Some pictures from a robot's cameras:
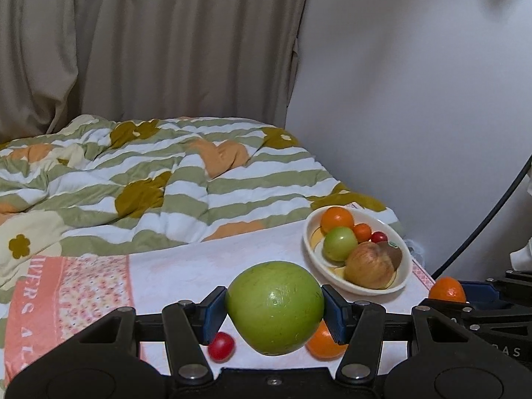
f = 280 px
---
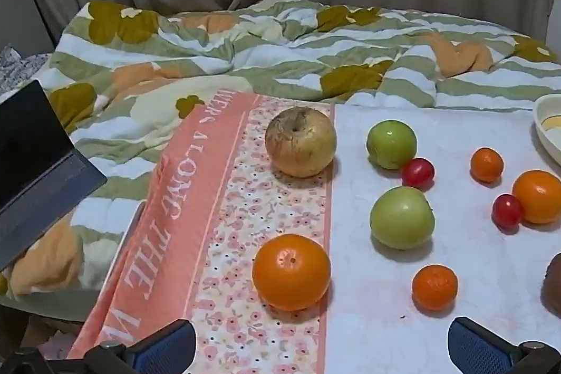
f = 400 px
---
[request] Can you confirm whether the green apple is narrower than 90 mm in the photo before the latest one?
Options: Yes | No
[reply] Yes
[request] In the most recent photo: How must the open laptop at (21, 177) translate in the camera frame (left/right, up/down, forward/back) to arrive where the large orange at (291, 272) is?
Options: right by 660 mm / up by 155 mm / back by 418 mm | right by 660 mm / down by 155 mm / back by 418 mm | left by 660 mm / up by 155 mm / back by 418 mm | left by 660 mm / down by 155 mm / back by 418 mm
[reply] right by 660 mm / down by 155 mm / back by 418 mm
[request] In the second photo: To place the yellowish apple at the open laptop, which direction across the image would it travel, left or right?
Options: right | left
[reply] left
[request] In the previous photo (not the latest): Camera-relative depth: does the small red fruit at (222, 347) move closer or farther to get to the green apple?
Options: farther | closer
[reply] closer
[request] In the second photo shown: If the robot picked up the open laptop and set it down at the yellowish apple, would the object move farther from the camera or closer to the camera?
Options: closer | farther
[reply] closer
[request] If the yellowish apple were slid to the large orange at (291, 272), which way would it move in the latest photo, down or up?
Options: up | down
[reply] down
